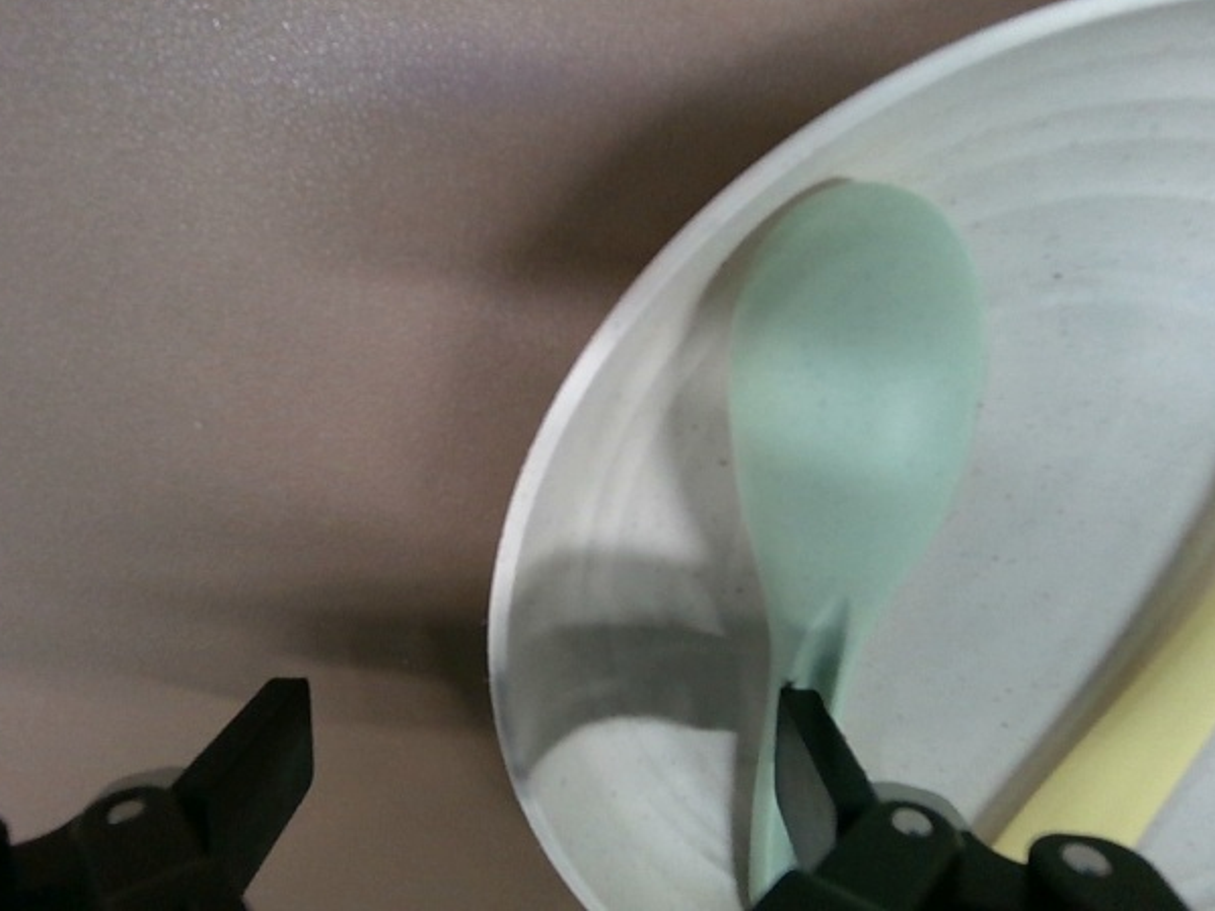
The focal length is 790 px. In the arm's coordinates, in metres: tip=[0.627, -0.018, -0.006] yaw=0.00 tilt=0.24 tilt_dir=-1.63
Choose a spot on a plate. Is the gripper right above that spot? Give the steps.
Plate: at (1069, 130)
Where the gripper would land: (543, 730)
Gap right in the image ≈ 0.084 m
Gap up in the image ≈ 0.116 m
Image right, in the arm's axes = (cos(yaw), sin(yaw)) = (cos(0.00), sin(0.00)) = (1.000, 0.000)
Image up, in the arm's axes = (-sin(yaw), cos(yaw)) = (0.000, 1.000)
Move = gap right × image right + gap up × image up = 0.084 × (1.000, 0.000) + 0.116 × (0.000, 1.000) = (0.084, 0.116) m
Target = tip + move = (0.627, -0.018) + (0.084, 0.116) = (0.711, 0.098) m
Distance to move = √(0.084² + 0.116²) = 0.143 m
Lined up (within 0.02 m)? 0.143 ≥ 0.02, so no
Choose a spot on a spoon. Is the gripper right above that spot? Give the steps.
Spoon: at (859, 311)
Where the gripper would land: (543, 730)
Gap right in the image ≈ 0.051 m
Gap up in the image ≈ 0.091 m
Image right, in the arm's axes = (cos(yaw), sin(yaw)) = (cos(0.00), sin(0.00)) = (1.000, 0.000)
Image up, in the arm's axes = (-sin(yaw), cos(yaw)) = (0.000, 1.000)
Move = gap right × image right + gap up × image up = 0.051 × (1.000, 0.000) + 0.091 × (0.000, 1.000) = (0.051, 0.091) m
Target = tip + move = (0.627, -0.018) + (0.051, 0.091) = (0.678, 0.073) m
Distance to move = √(0.051² + 0.091²) = 0.104 m
Lined up (within 0.02 m)? 0.104 ≥ 0.02, so no
